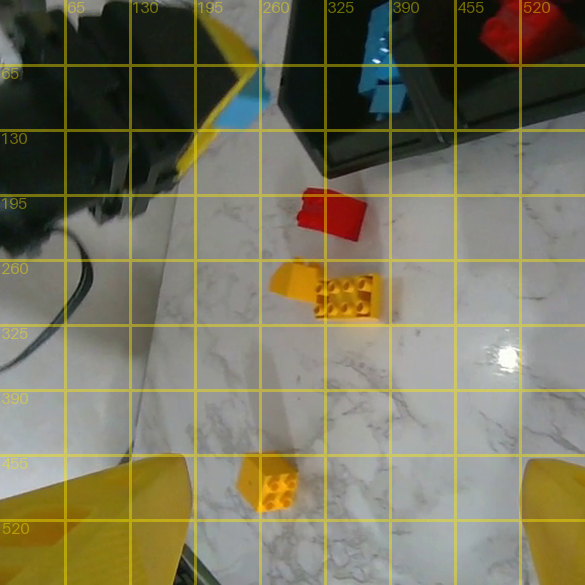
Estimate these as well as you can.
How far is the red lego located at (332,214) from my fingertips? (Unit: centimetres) 28.3 centimetres
